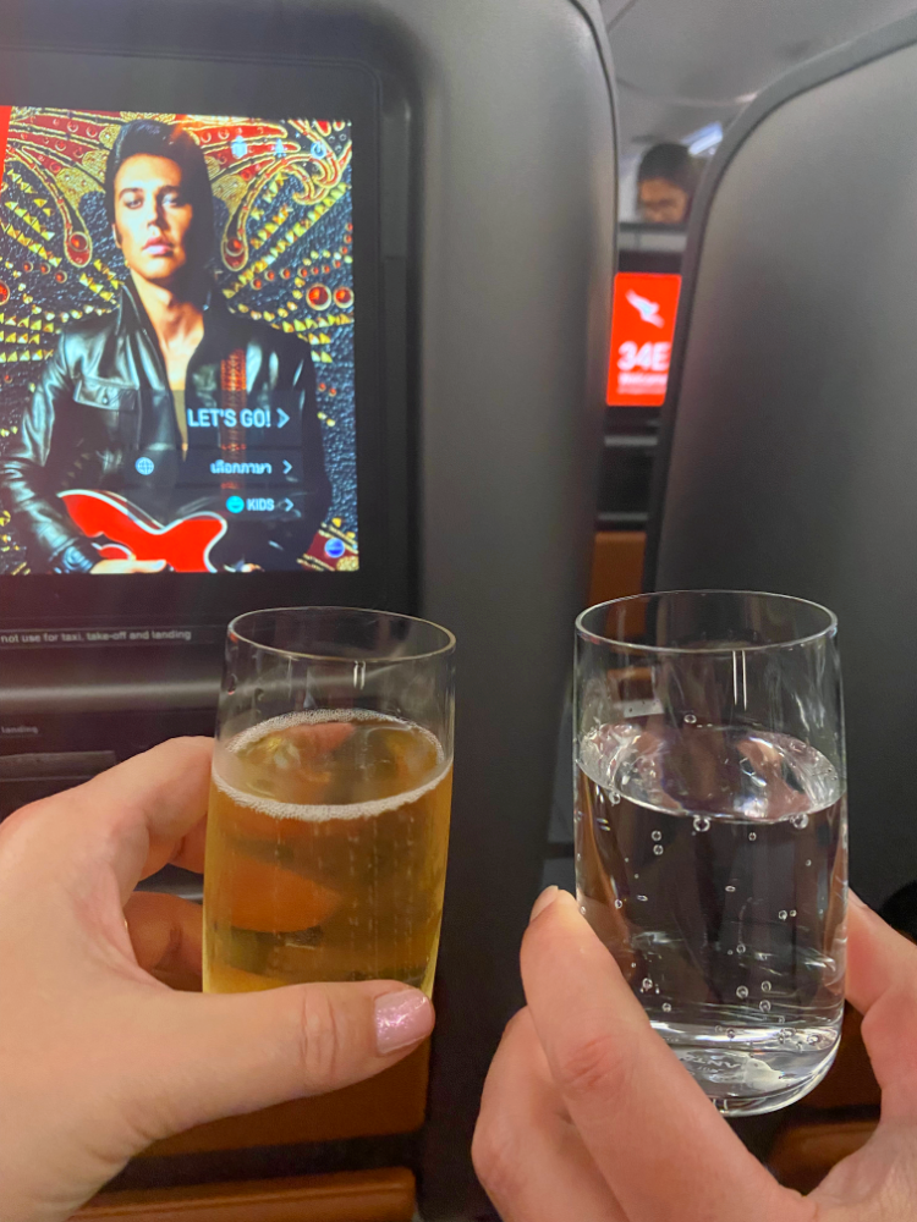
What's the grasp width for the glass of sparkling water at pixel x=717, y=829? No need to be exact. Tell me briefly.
57 mm or so.
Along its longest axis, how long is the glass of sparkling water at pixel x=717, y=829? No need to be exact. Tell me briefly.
around 110 mm
